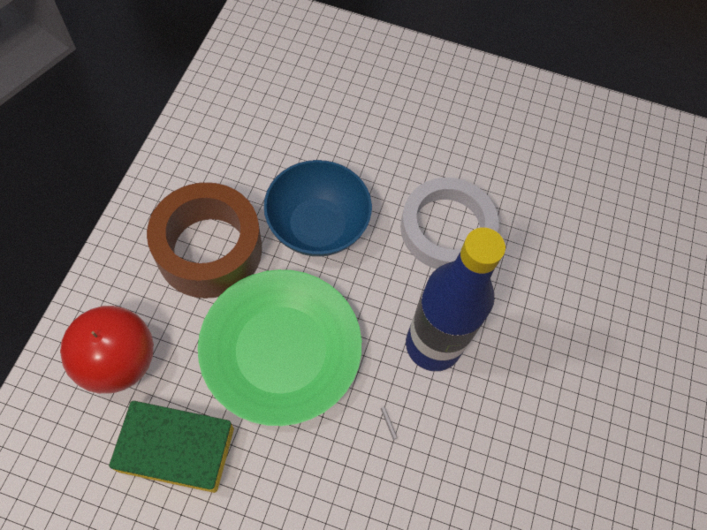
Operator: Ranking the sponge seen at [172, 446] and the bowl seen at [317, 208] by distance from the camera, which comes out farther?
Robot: The bowl
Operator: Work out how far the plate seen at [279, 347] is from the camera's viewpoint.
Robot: 68.9cm
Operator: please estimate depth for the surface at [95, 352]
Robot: 60.4cm
